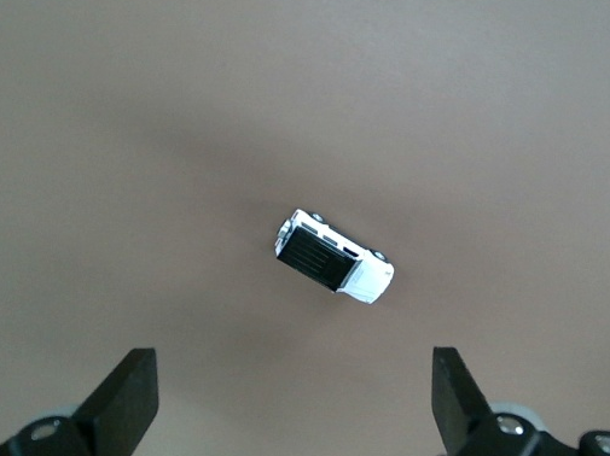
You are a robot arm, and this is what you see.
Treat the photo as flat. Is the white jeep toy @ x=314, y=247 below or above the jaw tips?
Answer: above
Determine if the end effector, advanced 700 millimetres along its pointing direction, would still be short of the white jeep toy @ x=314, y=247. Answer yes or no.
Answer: no
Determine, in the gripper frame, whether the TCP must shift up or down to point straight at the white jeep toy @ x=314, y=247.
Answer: down
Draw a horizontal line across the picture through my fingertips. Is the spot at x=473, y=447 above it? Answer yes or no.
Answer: no
